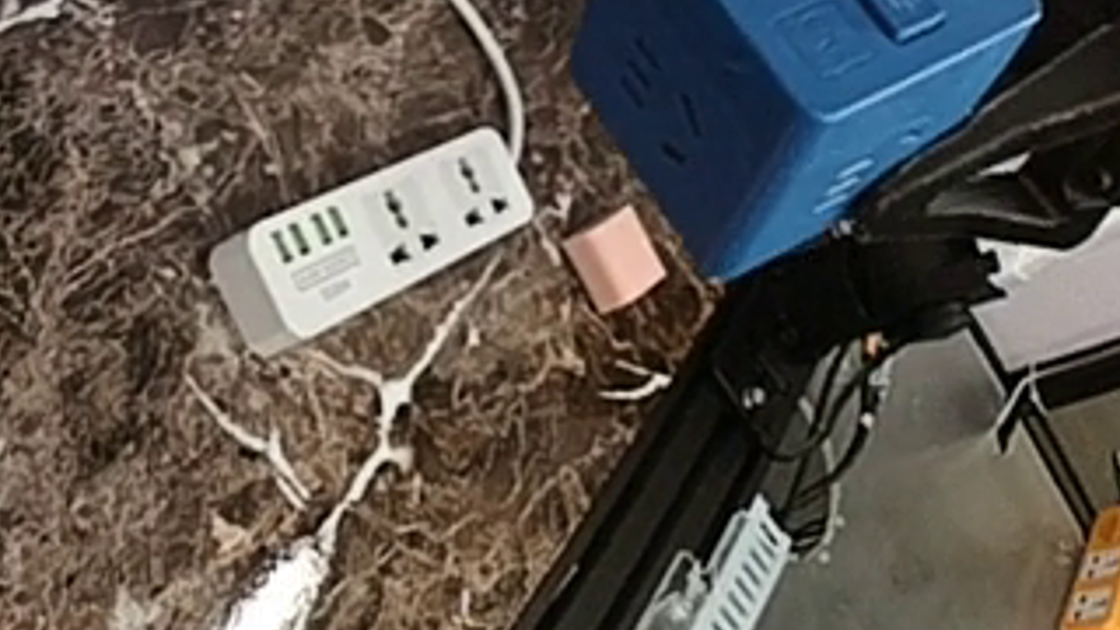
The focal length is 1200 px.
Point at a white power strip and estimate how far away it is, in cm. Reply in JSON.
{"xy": [330, 257], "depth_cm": 47.3}
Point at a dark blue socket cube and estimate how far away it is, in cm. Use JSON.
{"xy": [806, 12], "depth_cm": 19.0}
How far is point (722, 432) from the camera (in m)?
0.648
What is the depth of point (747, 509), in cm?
63.6
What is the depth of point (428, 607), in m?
0.478
